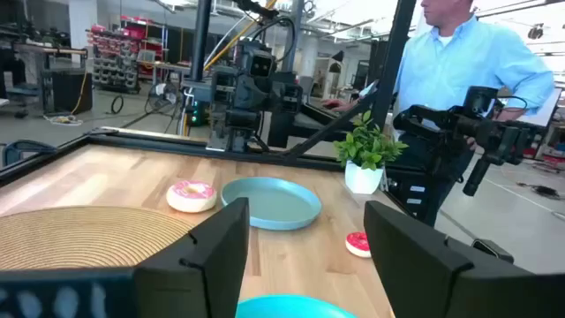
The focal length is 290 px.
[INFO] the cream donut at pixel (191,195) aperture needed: 5 centimetres
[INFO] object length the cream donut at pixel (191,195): 8 centimetres
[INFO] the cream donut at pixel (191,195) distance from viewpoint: 44 centimetres
